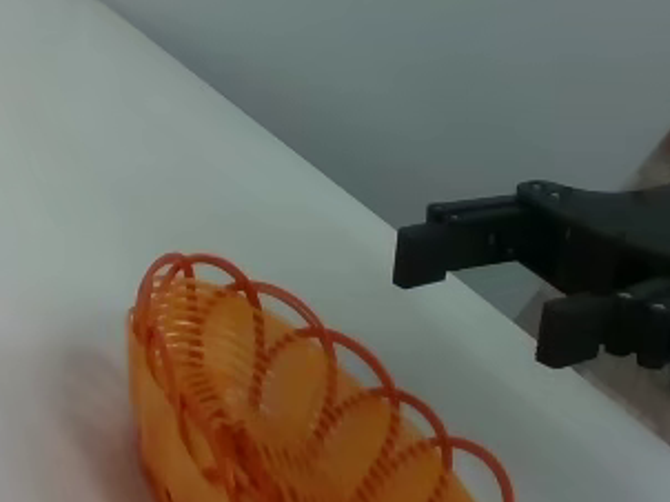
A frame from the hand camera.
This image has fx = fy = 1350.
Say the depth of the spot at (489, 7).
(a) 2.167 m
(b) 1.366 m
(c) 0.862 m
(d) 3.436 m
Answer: (c) 0.862 m
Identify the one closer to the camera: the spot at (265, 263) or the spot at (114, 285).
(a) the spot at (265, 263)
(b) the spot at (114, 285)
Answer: (b) the spot at (114, 285)
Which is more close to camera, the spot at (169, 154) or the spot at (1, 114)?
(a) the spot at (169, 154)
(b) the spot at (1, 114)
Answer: (b) the spot at (1, 114)
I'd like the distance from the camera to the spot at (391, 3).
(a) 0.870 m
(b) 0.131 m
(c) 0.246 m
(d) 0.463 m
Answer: (a) 0.870 m
